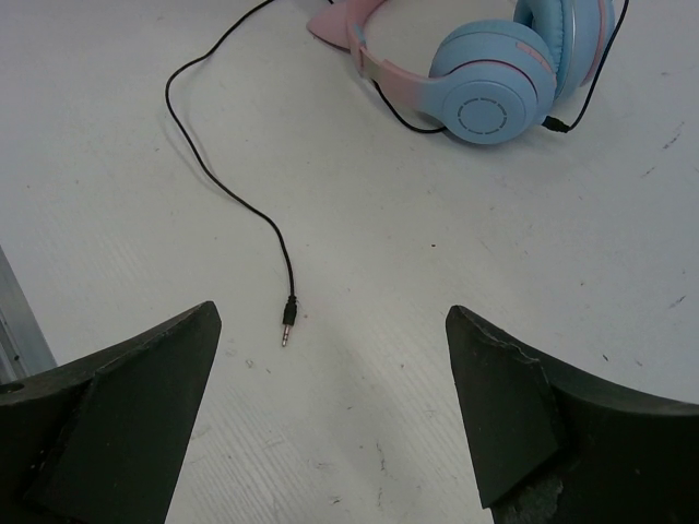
Which one is less deep in the scene, the surface at (21,350) or the surface at (340,91)?
surface at (21,350)

The surface at (449,70) vs the surface at (490,364): how much deeper into the scene is the first in mm? A rough figure will do. Leave out the unit.
180

what depth is the plug at (287,325) at
Answer in mm. A rough figure will do. Leave out the unit.
288

Determine the additional camera distance of the surface at (514,300) over the surface at (576,457). Answer in mm. A rough figure will do. Leave out the unit.
224

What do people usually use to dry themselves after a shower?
A towel

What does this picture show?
A pair of pink and blue headphones with a black audio cable lies on a scuffed white surface, with two dark gripper fingers at the bottom of the view.

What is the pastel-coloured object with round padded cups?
A pair of headphones

